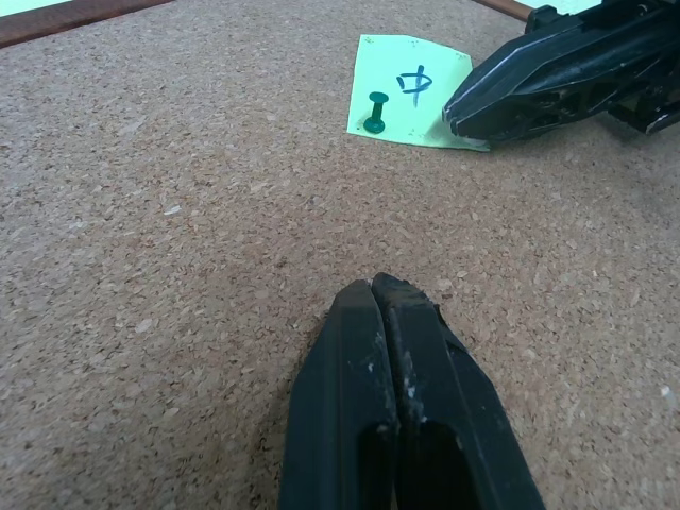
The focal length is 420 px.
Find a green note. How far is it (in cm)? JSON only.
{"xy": [419, 71], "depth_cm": 18.0}
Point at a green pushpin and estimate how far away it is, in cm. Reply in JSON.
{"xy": [374, 124], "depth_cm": 14.7}
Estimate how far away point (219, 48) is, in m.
0.172
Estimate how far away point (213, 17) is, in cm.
18.9
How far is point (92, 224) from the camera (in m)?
0.109
